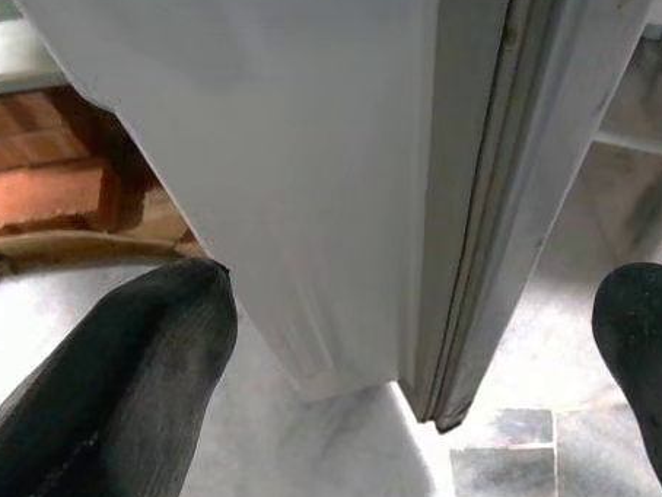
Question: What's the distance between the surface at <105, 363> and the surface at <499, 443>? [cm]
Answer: 70.4 cm

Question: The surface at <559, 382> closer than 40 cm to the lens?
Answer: No

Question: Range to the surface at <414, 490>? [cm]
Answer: 68.1 cm

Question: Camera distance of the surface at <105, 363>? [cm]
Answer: 6.8 cm

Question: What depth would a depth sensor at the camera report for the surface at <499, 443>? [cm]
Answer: 69.5 cm

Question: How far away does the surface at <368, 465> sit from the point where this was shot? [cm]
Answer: 69.9 cm

